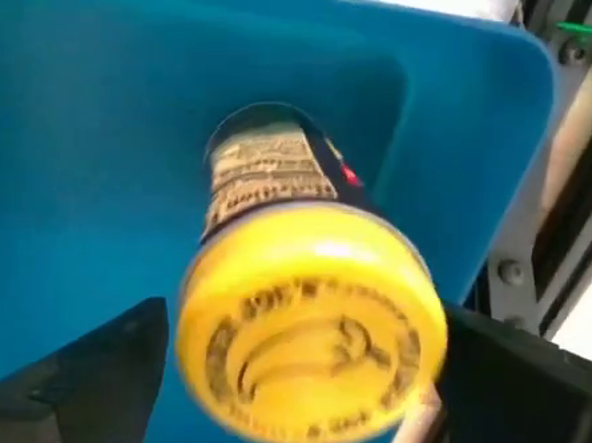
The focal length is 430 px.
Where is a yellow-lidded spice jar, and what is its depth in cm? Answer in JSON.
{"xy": [309, 338], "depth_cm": 7.2}
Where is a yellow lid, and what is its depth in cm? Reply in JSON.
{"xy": [224, 359], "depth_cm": 7.3}
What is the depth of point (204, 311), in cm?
6.9
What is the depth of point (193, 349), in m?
0.072
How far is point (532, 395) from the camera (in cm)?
6.8
